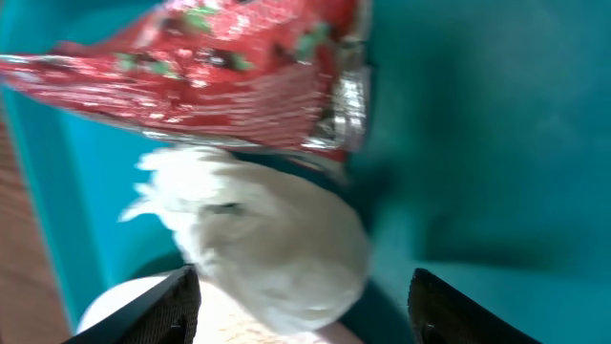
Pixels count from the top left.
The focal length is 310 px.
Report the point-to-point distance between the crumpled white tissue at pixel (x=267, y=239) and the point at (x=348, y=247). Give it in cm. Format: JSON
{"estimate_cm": 2.6}
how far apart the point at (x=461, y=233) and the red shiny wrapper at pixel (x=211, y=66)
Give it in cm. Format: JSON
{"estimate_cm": 9.7}
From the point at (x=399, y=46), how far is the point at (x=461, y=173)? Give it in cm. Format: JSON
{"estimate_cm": 4.4}
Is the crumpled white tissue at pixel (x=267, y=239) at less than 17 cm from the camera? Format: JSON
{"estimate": true}
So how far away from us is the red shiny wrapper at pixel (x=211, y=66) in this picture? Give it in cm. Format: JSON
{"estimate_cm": 9.4}
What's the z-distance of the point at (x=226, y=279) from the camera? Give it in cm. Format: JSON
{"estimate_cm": 9.1}
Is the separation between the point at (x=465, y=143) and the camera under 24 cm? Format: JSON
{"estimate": true}
